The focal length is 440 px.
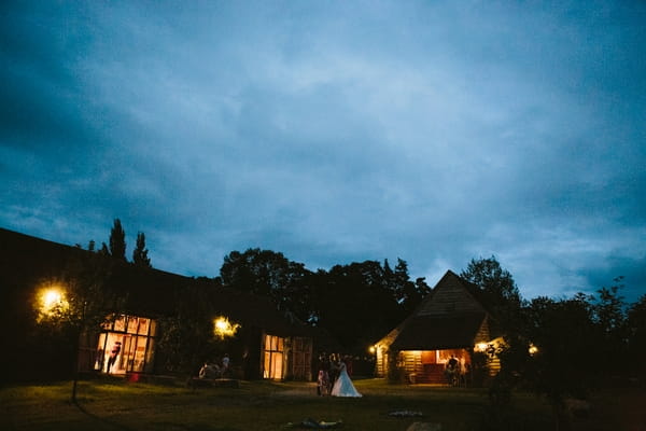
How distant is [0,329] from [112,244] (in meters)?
29.3

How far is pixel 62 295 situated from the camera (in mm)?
13258

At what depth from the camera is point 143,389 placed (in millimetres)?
16844

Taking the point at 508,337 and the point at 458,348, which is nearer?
the point at 508,337

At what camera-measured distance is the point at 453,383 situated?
1066 inches

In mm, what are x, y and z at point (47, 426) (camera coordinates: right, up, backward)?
(-5464, -4181, -8719)

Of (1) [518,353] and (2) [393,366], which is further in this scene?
(2) [393,366]

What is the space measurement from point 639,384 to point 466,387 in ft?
42.6

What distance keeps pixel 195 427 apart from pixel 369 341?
4345 centimetres

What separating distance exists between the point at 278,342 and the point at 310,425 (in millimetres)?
22166

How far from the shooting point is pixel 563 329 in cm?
860

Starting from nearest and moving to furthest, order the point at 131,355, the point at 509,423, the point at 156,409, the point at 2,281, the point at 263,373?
the point at 509,423
the point at 156,409
the point at 2,281
the point at 131,355
the point at 263,373

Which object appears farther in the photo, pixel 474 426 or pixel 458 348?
pixel 458 348

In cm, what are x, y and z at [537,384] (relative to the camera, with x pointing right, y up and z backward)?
(426, -334, -870)

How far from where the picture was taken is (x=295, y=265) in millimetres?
62906

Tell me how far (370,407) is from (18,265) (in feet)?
50.3

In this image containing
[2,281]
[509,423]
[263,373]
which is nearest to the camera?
[509,423]

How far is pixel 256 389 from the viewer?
20.9m

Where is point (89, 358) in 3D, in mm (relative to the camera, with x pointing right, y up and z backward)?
(-10837, -6632, -20406)

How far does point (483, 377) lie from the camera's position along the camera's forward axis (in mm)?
26141

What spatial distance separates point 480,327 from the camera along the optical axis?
2789 centimetres

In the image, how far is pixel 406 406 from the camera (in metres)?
14.3

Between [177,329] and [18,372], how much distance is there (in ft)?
20.7
